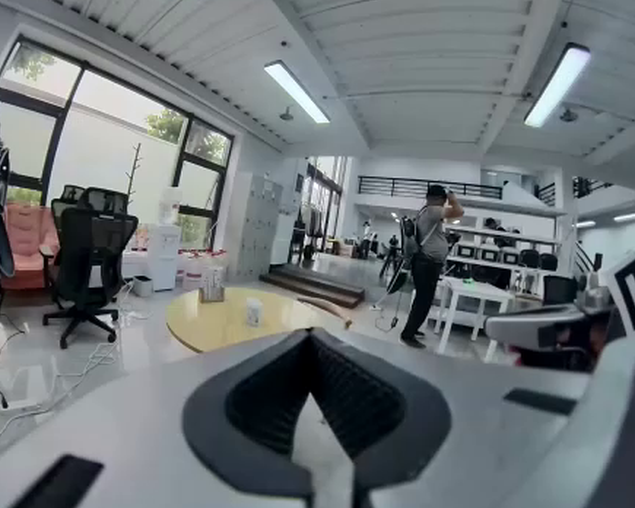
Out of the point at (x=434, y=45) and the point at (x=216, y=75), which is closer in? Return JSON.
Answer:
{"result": "point at (x=434, y=45)"}
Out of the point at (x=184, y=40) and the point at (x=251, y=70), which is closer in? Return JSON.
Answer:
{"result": "point at (x=184, y=40)"}
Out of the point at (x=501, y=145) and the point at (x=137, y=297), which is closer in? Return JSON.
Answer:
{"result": "point at (x=137, y=297)"}
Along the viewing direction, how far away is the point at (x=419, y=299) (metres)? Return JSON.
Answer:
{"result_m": 2.4}
